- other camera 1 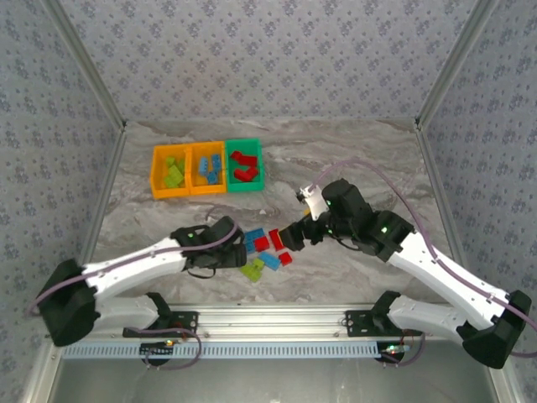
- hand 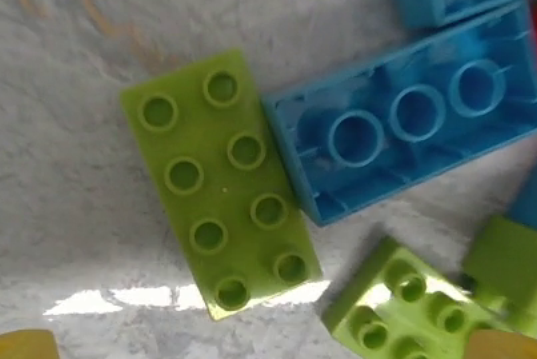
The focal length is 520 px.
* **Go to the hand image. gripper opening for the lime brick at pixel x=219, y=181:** 3.1 centimetres
